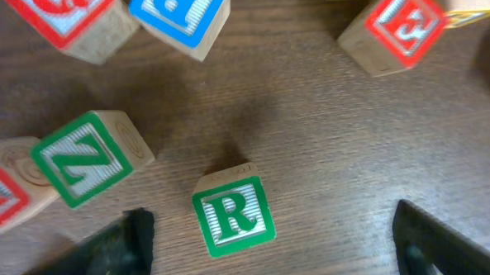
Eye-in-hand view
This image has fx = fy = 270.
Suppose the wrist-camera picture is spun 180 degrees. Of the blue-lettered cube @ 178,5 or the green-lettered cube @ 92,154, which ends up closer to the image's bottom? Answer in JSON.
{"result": "the blue-lettered cube"}

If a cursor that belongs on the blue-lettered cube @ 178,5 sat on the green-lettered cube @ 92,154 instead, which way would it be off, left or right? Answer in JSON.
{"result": "left"}

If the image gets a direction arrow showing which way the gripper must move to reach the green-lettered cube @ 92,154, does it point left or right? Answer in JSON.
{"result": "left"}

